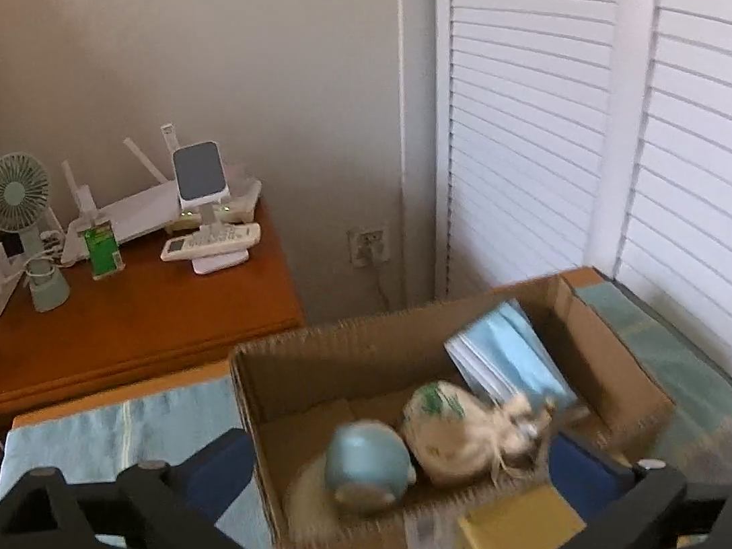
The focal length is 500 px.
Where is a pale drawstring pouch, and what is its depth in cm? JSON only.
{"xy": [455, 437], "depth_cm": 28.1}
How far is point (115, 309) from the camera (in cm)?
54.0
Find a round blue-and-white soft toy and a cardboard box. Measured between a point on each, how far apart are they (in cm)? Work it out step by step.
Round blue-and-white soft toy: pixel (368, 467), depth ≈ 24.0 cm
Cardboard box: pixel (610, 377), depth ≈ 29.8 cm
Offset across the image ≈ 15.4 cm
Depth offset = 29.8 - 24.0 = 5.8 cm
Distance = √(offset across the image² + depth offset²) = √(15.4² + 5.8²) = 16.5 cm
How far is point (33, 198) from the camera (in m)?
0.495
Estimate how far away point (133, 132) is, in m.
0.691
